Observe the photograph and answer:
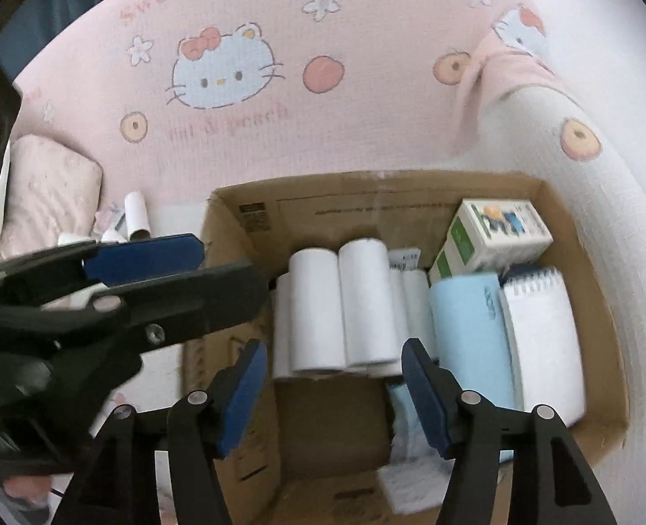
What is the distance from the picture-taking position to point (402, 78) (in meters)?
0.297

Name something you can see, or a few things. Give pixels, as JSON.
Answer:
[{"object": "pink pillow", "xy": [50, 192]}, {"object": "light blue notebook", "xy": [468, 328]}, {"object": "open cardboard box", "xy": [331, 207]}, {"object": "spiral notepad", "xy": [545, 328]}]

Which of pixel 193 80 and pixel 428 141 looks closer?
pixel 193 80

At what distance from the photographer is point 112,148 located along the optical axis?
365mm

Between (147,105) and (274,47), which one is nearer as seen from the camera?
(274,47)

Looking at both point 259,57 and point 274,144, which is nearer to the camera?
point 259,57

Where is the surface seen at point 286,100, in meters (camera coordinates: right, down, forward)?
(-0.051, -0.223, 0.328)

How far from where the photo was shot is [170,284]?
0.081 m

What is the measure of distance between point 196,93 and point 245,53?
9.5cm

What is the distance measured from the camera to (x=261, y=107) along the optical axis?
0.335 m

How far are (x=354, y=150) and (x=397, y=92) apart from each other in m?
0.113

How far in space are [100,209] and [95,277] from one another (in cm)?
47.5

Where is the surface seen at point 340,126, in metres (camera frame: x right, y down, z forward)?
(0.024, -0.194, 0.359)

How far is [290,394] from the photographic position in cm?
23.3

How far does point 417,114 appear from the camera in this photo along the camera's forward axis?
13.30 inches

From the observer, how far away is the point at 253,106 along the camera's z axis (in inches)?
13.12

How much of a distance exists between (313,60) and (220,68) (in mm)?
126

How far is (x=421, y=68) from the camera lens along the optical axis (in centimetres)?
28.1
